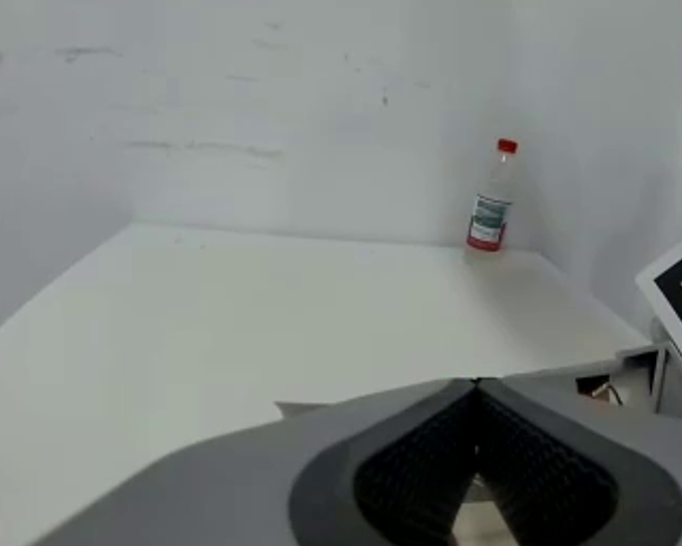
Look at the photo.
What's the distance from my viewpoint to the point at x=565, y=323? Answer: 39 centimetres
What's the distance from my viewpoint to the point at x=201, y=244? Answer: 56 centimetres
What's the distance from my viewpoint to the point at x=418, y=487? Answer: 8 centimetres
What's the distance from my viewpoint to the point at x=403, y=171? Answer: 56 centimetres
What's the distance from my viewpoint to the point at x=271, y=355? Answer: 35 centimetres
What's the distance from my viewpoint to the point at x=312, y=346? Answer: 37 centimetres
